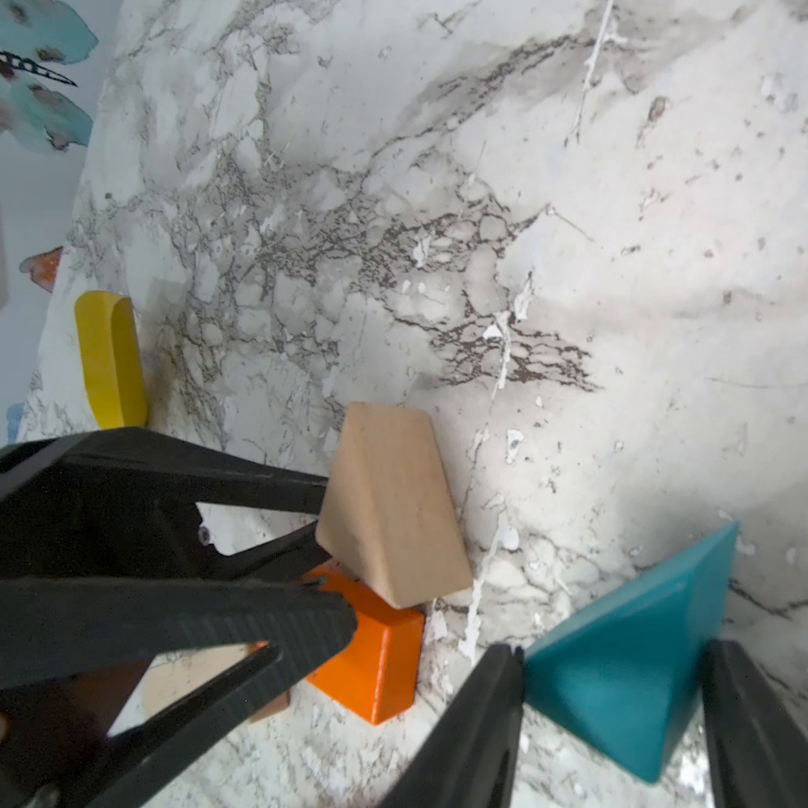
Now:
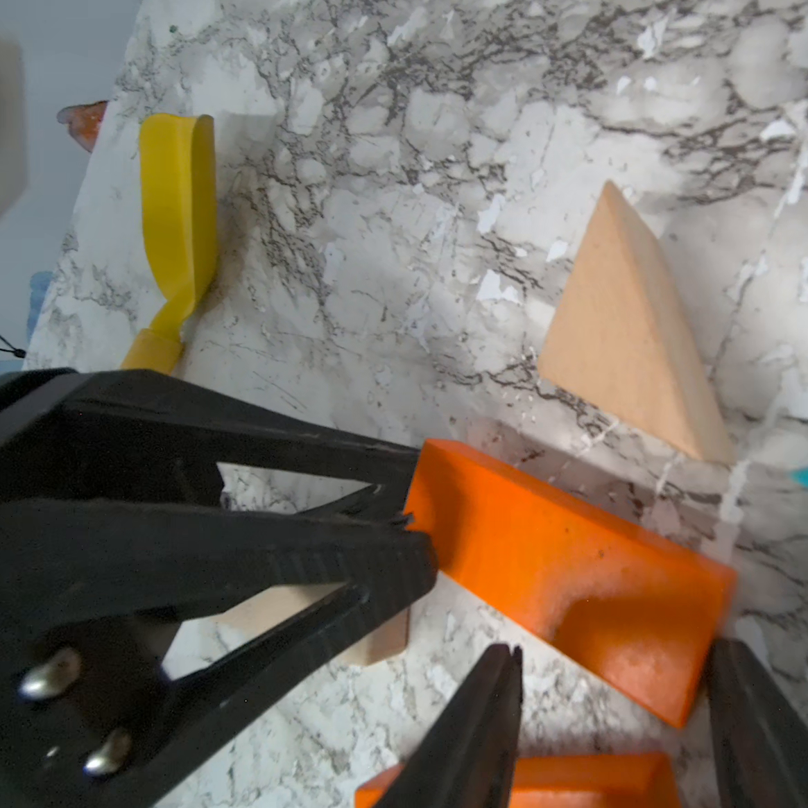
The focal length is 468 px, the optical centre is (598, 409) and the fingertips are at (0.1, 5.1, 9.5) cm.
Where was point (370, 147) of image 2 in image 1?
[251, 318]
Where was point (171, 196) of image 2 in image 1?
[100, 365]
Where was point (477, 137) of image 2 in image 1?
[319, 318]
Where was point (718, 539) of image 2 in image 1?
[468, 640]
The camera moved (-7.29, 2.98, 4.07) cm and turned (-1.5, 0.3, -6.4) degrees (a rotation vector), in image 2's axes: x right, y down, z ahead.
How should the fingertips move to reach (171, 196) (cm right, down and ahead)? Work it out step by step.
In image 1: (100, 365)
Lens distortion: small, but non-square pixels can throw off triangulation
Depth ≈ 20.6 cm
Right of the camera ≈ -18.9 cm
Down from the camera ≈ -8.8 cm
Offset = (right, down, depth) - fingertips = (-18.9, -8.8, 20.6) - (0.1, 5.1, 9.5) = (-19.0, -13.9, 11.1) cm
Would the fingertips close on that exact spot? no
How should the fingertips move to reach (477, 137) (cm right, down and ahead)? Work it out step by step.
In image 1: (319, 318)
Lens distortion: small
With the camera's turn undone = (319, 318) rotated by (1.5, -0.3, 6.4) degrees = (327, 274)
Parallax in x = 327 - 477 = -150 px
Pixels from centre = 327 - 598 = -271 px
Depth = (focal length · move right - pixels from centre · move ahead) / parallax = (468 · (-7.29) - (-271) · 4.07) / (-150) = (-3411.72 - (-1102.97)) / (-150) = -2308.75 / (-150) = 15.4 cm
Right of the camera ≈ -4.0 cm
Down from the camera ≈ -8.3 cm
Offset = (right, down, depth) - fingertips = (-4.0, -8.3, 15.4) - (0.1, 5.1, 9.5) = (-4.1, -13.4, 5.9) cm
Would the fingertips close on that exact spot? no
